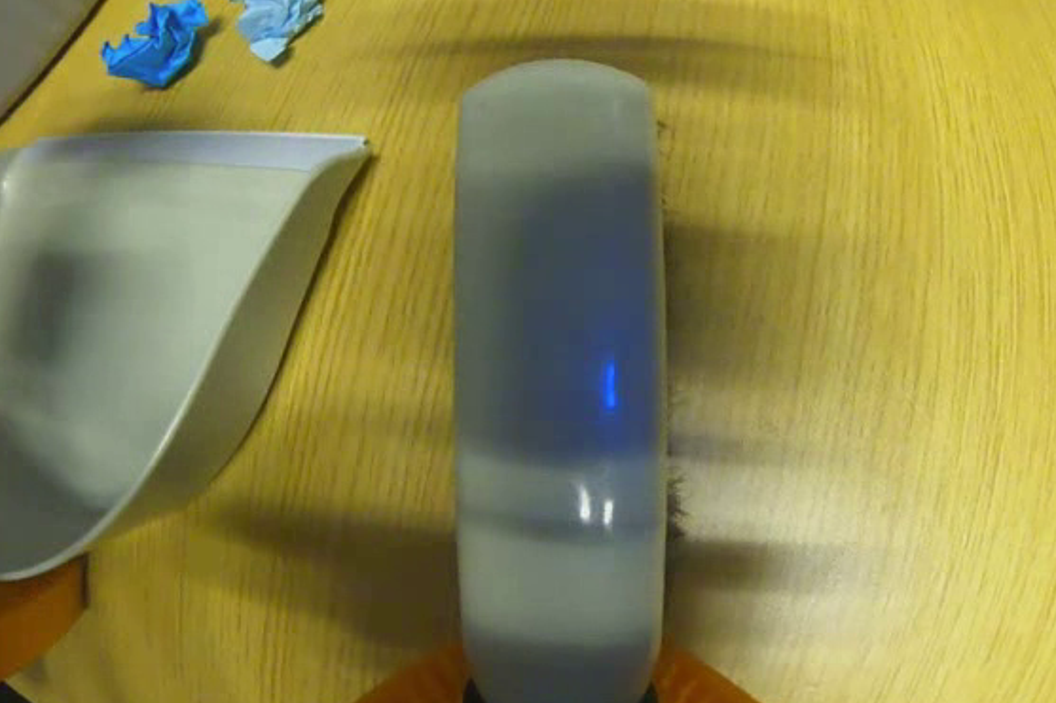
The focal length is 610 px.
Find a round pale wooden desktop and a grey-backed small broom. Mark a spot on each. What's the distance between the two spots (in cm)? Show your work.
Round pale wooden desktop: at (954, 264), depth ≈ 13.0 cm
Grey-backed small broom: at (554, 357), depth ≈ 9.8 cm
Offset across the image ≈ 10.8 cm
Depth offset = 13.0 - 9.8 = 3.2 cm
Straight-line distance = √(offset across the image² + depth offset²) = √(10.8² + 3.2²) = 11.3 cm
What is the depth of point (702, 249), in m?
0.141
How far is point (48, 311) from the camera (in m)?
0.163
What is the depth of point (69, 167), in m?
0.167
